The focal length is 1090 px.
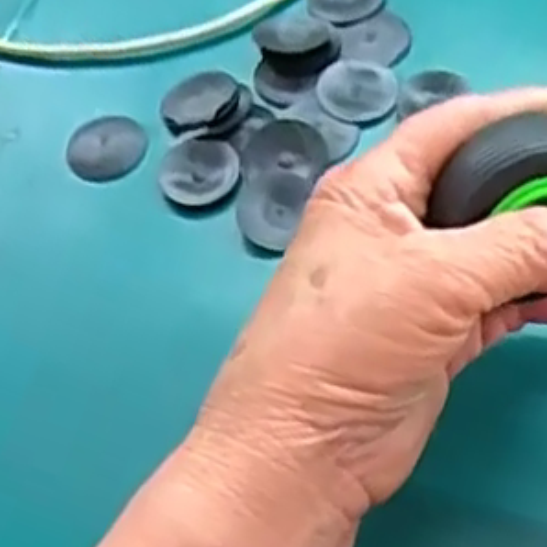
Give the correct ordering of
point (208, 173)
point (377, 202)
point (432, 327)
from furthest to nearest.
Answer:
point (208, 173)
point (377, 202)
point (432, 327)

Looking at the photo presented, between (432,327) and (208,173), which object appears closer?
(432,327)

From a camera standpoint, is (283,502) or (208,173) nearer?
(283,502)

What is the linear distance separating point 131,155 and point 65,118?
0.101 feet

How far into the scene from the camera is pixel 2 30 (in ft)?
1.448

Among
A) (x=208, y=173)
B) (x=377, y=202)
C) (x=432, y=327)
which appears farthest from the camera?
(x=208, y=173)

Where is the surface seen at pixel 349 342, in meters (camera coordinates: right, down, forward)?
(0.017, 0.015, 0.246)

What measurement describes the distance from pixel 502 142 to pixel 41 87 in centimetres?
20.3

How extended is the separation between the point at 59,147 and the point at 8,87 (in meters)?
0.036

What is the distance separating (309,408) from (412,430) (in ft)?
0.119

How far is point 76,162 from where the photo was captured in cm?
39.8

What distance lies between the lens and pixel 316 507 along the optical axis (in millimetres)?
254

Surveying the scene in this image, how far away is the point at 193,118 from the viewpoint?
0.396 m

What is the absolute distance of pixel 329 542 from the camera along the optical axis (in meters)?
0.260

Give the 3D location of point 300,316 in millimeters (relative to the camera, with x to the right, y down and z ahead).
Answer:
(6, 10, 253)

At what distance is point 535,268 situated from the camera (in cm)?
25.8

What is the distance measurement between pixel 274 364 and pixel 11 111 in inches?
8.00

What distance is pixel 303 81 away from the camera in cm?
40.1

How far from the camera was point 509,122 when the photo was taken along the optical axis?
0.913 feet

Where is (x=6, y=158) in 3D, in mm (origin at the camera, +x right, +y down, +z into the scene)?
(-92, -39, 405)

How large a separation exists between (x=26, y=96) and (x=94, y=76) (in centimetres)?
2.5

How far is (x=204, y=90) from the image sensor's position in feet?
1.324

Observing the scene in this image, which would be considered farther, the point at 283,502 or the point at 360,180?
the point at 360,180
